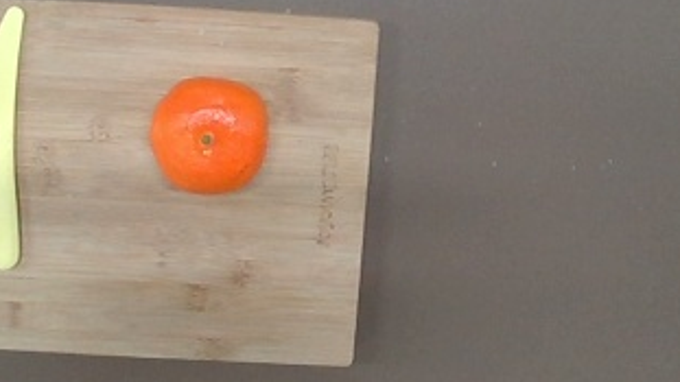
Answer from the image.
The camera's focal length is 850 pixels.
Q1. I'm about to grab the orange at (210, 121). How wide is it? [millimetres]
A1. 70 mm

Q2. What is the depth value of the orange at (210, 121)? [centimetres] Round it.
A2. 51 cm

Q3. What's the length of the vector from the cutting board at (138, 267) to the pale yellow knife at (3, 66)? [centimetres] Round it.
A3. 16 cm

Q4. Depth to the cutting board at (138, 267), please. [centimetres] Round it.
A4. 57 cm

